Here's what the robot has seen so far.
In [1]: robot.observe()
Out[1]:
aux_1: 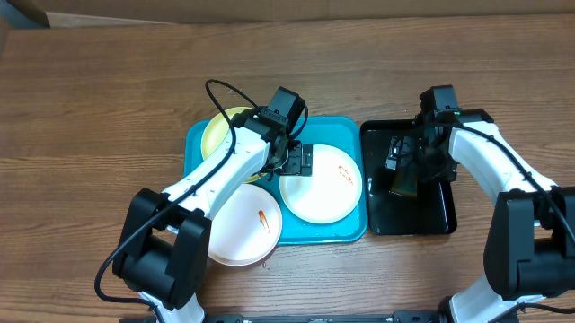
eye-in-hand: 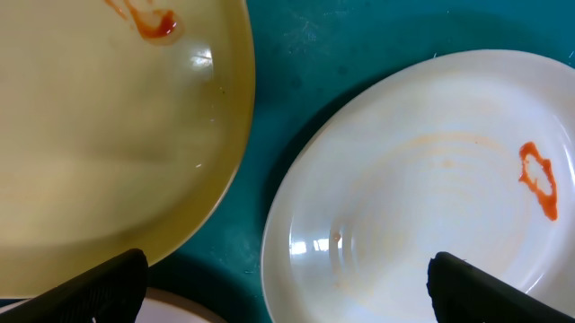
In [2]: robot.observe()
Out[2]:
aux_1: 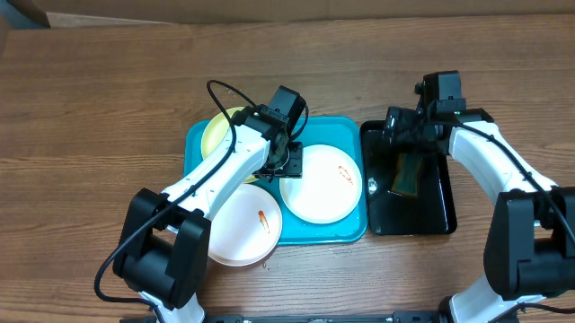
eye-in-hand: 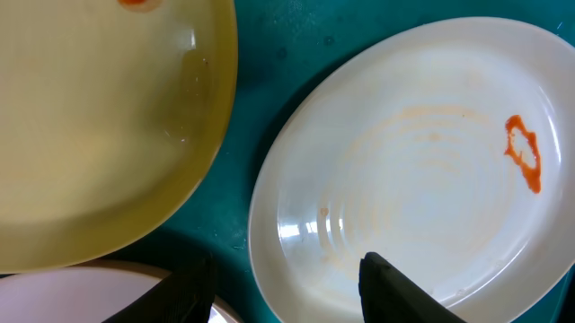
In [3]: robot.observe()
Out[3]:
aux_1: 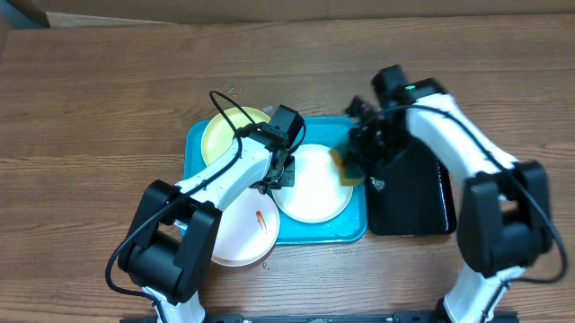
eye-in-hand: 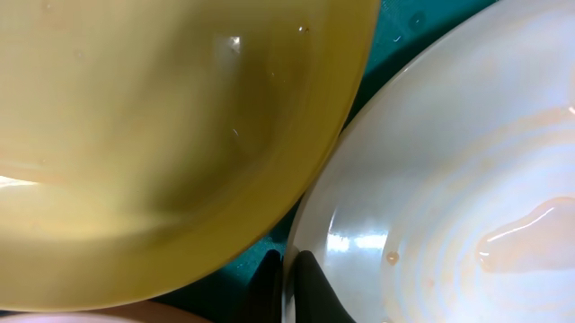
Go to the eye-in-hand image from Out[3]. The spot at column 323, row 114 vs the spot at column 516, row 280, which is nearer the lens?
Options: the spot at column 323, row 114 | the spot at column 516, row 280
the spot at column 323, row 114
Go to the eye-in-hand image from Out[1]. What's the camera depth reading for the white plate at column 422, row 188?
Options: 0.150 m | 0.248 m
0.150 m
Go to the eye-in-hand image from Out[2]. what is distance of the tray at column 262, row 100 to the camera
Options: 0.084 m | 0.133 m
0.133 m
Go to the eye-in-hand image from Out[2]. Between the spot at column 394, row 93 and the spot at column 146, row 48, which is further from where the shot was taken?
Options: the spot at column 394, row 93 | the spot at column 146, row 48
the spot at column 394, row 93
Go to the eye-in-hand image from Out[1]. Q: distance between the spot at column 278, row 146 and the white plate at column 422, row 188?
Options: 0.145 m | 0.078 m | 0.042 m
0.078 m
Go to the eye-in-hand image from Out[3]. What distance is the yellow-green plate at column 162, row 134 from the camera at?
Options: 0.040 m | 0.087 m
0.087 m
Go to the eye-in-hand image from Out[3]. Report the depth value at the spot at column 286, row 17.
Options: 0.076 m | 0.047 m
0.076 m
